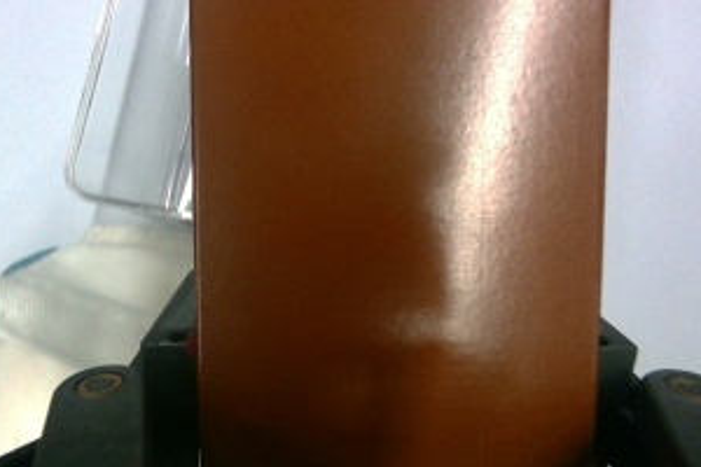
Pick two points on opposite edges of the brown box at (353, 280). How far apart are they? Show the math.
Physical size ~ 5.5 cm
Endpoints: (199, 280), (599, 280)
Size in the image = 599 - 199 = 400 px
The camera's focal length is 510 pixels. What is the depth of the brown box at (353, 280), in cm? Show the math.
Depth = focal length * physical size / size in the image = 510 * 5.5 / 400 = 7.0 cm
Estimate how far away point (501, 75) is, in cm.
6.6
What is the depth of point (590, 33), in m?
0.07
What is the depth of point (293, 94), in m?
0.07
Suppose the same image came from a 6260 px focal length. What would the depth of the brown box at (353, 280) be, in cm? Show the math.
Depth = focal length * physical size / size in the image = 6260 * 5.5 / 400 = 86.1 cm
